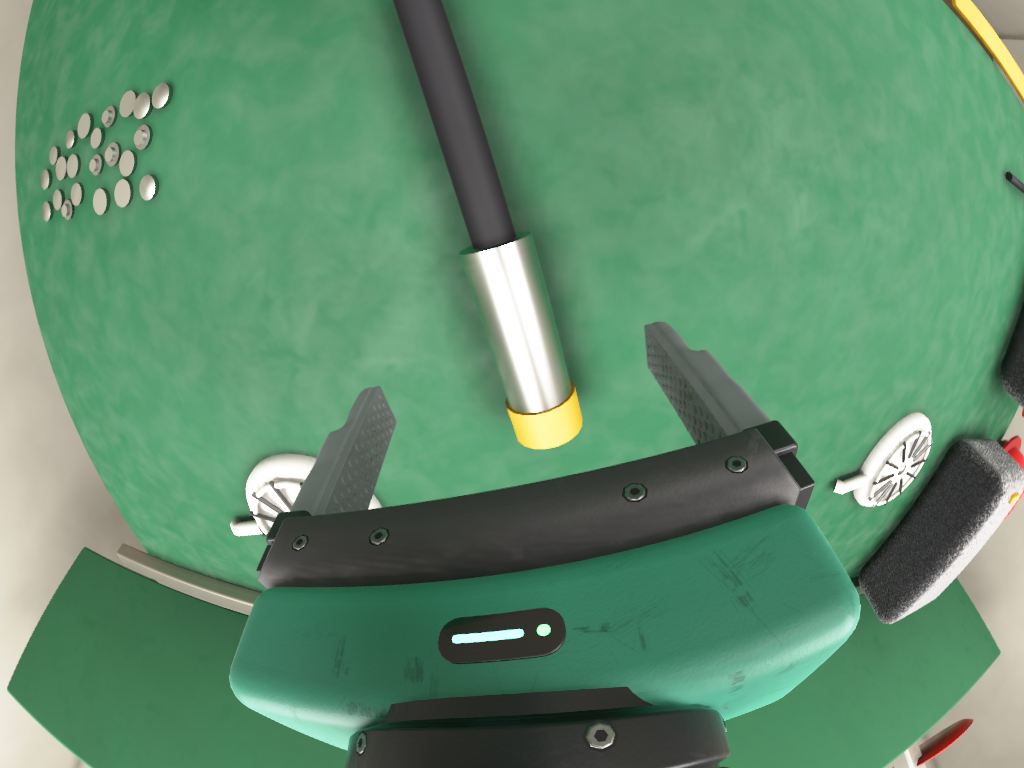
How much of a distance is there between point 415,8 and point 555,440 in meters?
0.340

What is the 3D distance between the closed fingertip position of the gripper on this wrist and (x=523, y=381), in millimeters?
137

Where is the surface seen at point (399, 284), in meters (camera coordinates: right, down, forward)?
(-0.092, -0.081, 0.316)

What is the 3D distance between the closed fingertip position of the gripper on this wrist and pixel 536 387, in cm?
14.0

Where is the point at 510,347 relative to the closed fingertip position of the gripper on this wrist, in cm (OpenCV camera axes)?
(-0.2, -2.3, 12.4)

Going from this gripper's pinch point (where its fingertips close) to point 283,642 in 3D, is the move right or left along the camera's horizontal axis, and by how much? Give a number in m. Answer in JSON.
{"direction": "left", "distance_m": 0.041}

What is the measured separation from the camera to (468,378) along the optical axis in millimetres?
362

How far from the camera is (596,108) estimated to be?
0.249m

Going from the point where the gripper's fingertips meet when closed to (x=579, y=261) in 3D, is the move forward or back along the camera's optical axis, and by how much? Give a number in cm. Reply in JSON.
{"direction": "forward", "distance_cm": 14.6}

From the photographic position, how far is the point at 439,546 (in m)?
0.069

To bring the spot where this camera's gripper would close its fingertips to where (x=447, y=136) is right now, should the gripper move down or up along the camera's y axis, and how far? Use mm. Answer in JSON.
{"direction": "up", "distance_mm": 157}

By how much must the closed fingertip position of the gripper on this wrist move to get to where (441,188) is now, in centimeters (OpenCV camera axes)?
(-5.4, -14.4, 11.4)

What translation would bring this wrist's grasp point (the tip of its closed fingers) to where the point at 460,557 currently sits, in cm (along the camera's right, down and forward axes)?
(-1.0, 3.4, -9.9)

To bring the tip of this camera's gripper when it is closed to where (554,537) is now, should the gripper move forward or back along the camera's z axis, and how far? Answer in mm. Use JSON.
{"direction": "back", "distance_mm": 99}

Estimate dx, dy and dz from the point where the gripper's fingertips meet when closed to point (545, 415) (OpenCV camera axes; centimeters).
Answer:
(2.5, 2.8, 14.7)

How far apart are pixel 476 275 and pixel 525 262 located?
3.4 cm

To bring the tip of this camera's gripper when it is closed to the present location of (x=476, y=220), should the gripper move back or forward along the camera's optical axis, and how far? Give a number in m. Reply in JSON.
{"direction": "forward", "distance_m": 0.090}

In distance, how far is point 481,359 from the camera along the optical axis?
353 millimetres

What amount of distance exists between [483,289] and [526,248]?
0.041 meters

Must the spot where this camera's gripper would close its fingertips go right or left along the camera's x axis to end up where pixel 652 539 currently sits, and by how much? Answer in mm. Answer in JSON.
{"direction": "right", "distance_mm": 23}
